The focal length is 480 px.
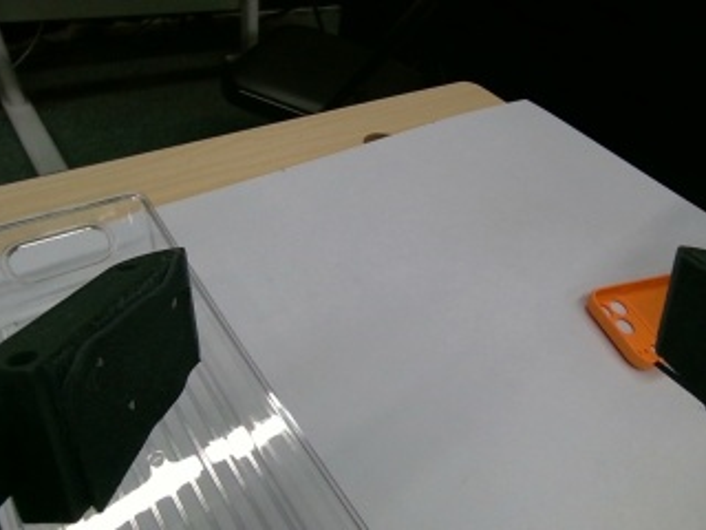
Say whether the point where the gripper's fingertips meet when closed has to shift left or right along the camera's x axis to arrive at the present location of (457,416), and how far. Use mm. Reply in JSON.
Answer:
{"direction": "right", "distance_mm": 47}

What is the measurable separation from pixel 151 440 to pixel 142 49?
1.951m

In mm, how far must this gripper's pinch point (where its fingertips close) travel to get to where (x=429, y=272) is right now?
280

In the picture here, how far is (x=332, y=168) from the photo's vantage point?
463mm

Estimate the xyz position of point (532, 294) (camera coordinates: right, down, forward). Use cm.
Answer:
(15.0, 2.5, 38.7)

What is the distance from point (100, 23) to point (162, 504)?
213.9 cm

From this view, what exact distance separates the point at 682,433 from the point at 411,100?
0.486 m

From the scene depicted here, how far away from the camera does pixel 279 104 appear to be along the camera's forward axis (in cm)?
97.3

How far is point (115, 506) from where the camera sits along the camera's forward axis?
242 millimetres

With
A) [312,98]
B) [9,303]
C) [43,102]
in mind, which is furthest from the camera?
[43,102]

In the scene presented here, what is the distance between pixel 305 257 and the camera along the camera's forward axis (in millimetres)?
378

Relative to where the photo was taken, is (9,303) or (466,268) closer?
(9,303)

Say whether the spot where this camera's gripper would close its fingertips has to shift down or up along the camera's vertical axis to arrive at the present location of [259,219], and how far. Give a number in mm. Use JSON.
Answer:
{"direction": "up", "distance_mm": 39}

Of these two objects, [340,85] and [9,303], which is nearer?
[9,303]

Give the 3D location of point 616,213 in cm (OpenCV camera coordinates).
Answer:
(28.3, -5.6, 48.8)

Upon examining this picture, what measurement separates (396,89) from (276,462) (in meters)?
0.909

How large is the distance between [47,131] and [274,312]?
4.693 ft

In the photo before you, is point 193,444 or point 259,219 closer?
point 193,444

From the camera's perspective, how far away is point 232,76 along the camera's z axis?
1005 millimetres

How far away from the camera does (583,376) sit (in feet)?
1.105

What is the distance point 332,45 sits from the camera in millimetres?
1151

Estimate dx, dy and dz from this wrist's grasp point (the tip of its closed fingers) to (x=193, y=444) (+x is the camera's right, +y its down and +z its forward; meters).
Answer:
(-0.106, 0.096, 0.157)

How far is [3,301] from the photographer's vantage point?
31.1 cm

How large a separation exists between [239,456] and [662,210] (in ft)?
1.655

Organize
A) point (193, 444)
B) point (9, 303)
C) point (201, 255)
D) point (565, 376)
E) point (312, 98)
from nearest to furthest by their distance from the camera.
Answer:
point (193, 444) → point (9, 303) → point (565, 376) → point (201, 255) → point (312, 98)

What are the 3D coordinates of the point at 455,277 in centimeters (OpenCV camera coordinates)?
(8.5, 1.0, 38.8)

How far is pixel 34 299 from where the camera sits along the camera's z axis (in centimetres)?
31.6
